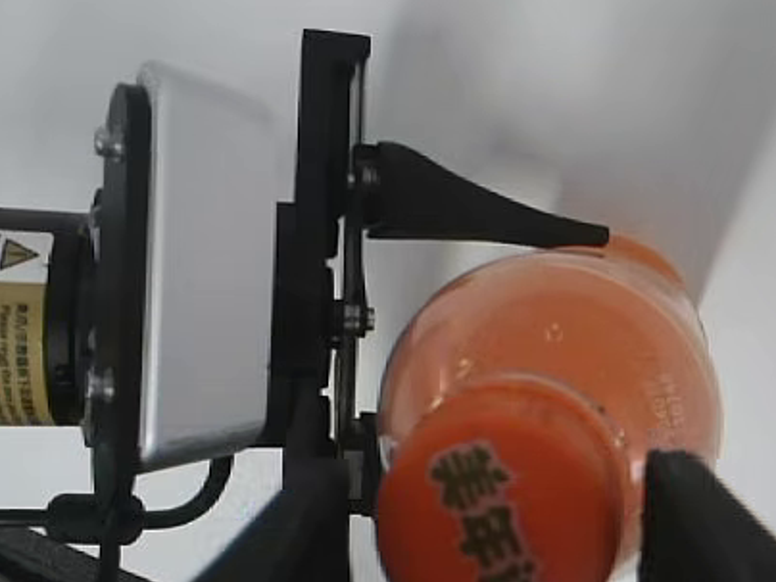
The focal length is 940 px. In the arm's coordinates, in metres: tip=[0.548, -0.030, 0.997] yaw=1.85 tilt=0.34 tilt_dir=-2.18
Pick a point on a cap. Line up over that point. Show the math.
Cap: pixel (498, 536)
Going straight down, the gripper lands at: (496, 529)
Offset right in the picture ≈ 0.003 m
Offset up in the picture ≈ 0.003 m
Picture right, in the arm's axes = (cos(yaw), sin(yaw)) = (cos(1.85), sin(1.85)) = (-0.276, 0.961)
Picture up, in the arm's axes = (-sin(yaw), cos(yaw)) = (-0.961, -0.276)
Move = offset right × picture right + offset up × picture up = 0.003 × (-0.276, 0.961) + 0.003 × (-0.961, -0.276) = (-0.004, 0.002) m
New position = tip + move = (0.548, -0.030) + (-0.004, 0.002) = (0.544, -0.028) m
Distance to move = √((-0.004)² + 0.002²) = 0.004 m
Lined up before the move (within 0.02 m)? 0.004 < 0.02, so yes
